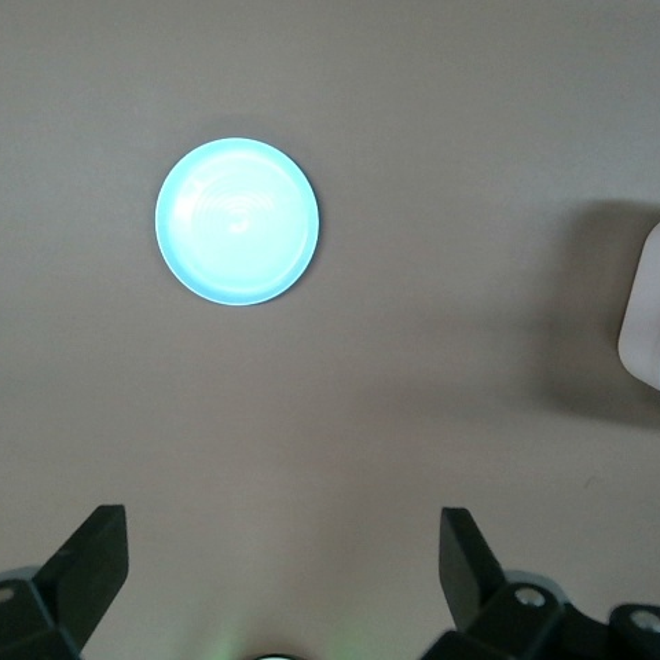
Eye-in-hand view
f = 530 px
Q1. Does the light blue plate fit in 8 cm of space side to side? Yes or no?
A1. No.

